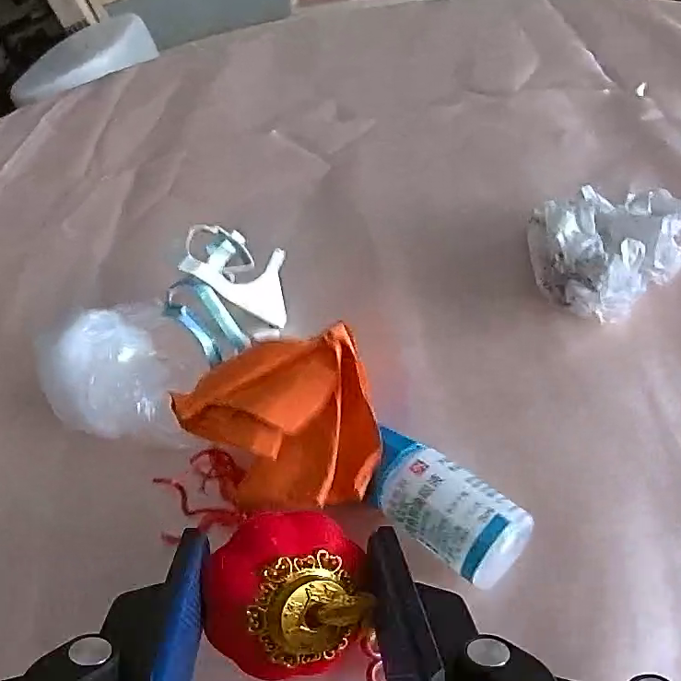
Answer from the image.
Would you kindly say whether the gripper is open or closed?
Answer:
The gripper is closed around an object, with its jaws held apart by it.
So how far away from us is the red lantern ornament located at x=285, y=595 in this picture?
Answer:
about 10.1 centimeters
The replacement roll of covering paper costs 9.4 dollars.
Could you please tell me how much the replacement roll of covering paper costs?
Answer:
The replacement roll of covering paper costs 9.4 dollars.
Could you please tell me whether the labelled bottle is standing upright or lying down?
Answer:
Lying on its side
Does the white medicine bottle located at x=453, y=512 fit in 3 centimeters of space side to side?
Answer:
yes
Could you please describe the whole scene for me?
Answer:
A gripper holds a red, rounded ornament with gold trim above a surface covered in wrinkled pinkish-brown paper. Beyond it are a crumpled orange piece of material, a labelled white and blue bottle, a clear plastic item and a white item with bluish straps. A crumpled, shiny clear or silvery bundle sits apart on the right.
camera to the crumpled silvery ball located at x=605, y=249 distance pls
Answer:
about 12.5 centimeters
